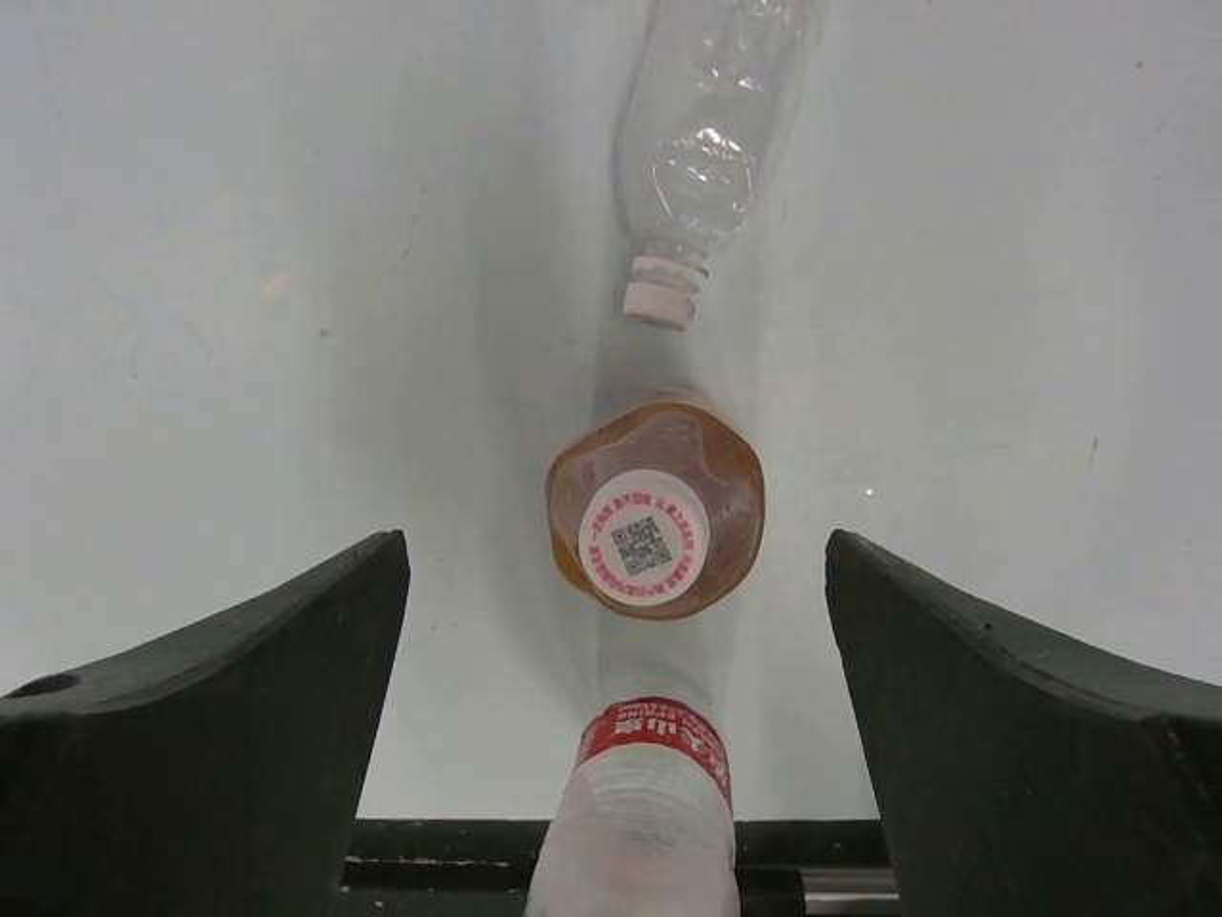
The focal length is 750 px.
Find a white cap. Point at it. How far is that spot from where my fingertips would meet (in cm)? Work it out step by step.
Where the fingertips would meet: pixel (613, 548), depth ~ 14.9 cm
White cap: pixel (642, 535), depth ~ 17.2 cm
Forward = object depth - fingertip depth = 17.2 - 14.9 = 2.3 cm
Right of the fingertips ~ 0.6 cm
Down from the fingertips ~ 0.0 cm
Distance = sqrt(forward**2 + right**2 + down**2) = sqrt(2.3**2 + 0.6**2 + 0.0**2) = 2.4 cm
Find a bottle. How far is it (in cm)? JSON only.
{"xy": [722, 67], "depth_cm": 29.5}
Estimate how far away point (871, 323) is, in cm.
33.8
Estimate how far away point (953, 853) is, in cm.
9.1
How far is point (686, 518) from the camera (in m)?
0.17
